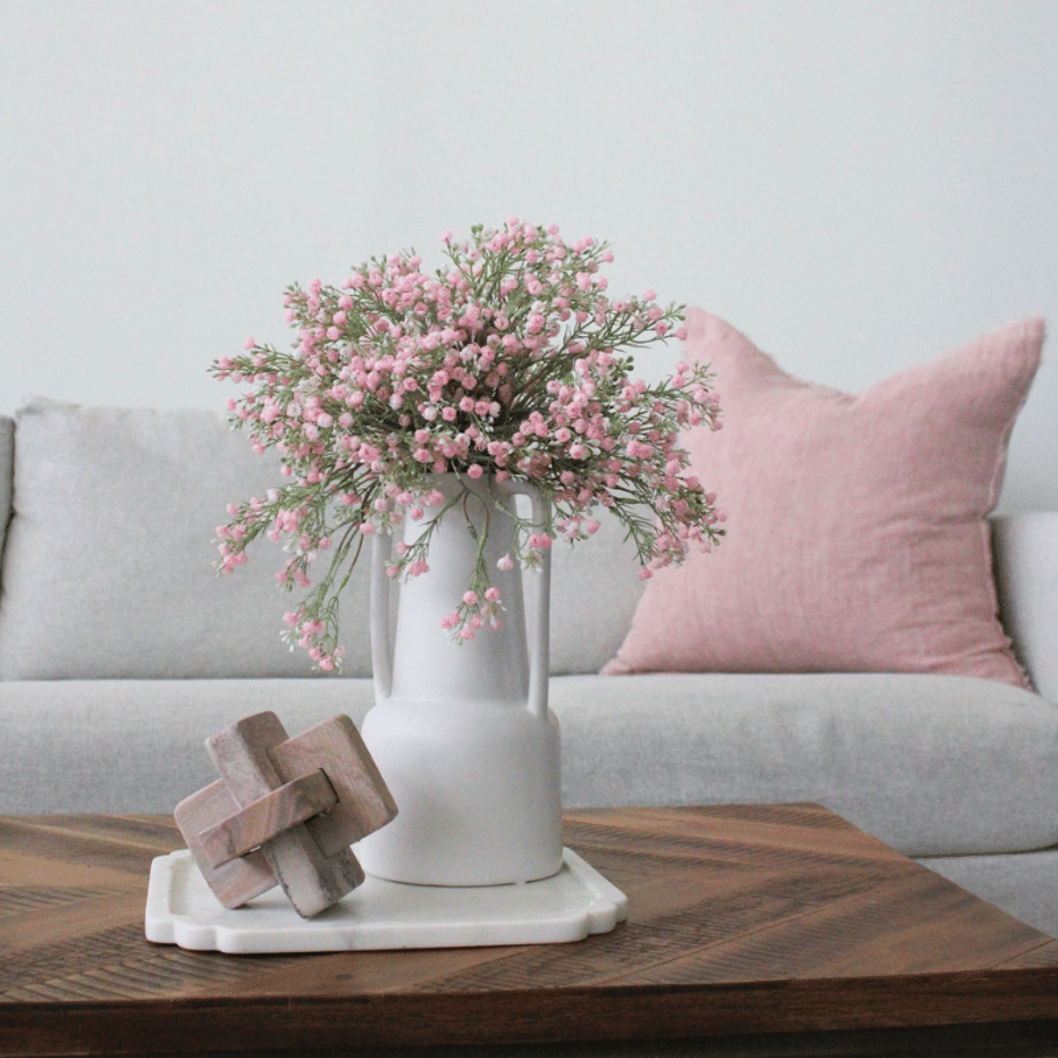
- the spot at 142,48 to the white marble tray at 384,913 straight line: 221 centimetres
- depth to the pink linen pillow: 244 centimetres
- Euclidean distance the white ceramic vase at 464,712 to the wooden puzzle sculpture at 284,811: 17 centimetres
